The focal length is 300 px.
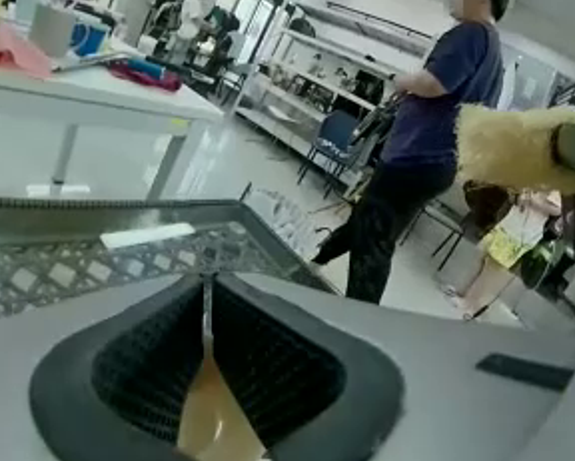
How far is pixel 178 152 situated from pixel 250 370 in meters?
0.620

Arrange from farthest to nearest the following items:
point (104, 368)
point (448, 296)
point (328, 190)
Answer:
point (328, 190), point (448, 296), point (104, 368)

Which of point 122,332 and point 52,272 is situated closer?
point 122,332

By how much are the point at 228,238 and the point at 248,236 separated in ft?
0.144

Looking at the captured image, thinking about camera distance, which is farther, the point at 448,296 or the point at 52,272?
the point at 448,296

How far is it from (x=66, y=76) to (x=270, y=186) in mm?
2386

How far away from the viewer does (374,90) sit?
347.7 cm

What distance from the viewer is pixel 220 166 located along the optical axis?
2.536m

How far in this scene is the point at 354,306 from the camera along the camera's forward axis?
9.5cm

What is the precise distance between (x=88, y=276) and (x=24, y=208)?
0.117 m

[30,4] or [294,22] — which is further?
[294,22]

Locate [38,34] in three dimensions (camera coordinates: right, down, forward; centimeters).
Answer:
(-43.1, -32.1, 32.9)

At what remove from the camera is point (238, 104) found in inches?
153.91

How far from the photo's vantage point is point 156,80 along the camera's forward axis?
52.6 centimetres

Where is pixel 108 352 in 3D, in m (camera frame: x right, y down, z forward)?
(-0.043, 0.034, 0.070)

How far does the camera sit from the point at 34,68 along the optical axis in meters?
0.288

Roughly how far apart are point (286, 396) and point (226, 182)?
2.383m

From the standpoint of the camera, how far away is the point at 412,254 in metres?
3.049

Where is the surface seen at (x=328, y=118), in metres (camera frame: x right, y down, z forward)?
(0.457, -1.115, 3.006)

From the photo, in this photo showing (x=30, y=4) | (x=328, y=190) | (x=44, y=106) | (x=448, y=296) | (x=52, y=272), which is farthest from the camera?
(x=328, y=190)

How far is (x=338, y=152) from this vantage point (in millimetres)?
2988

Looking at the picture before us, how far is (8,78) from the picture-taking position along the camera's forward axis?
25.8 cm

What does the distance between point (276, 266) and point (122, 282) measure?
25.3 centimetres
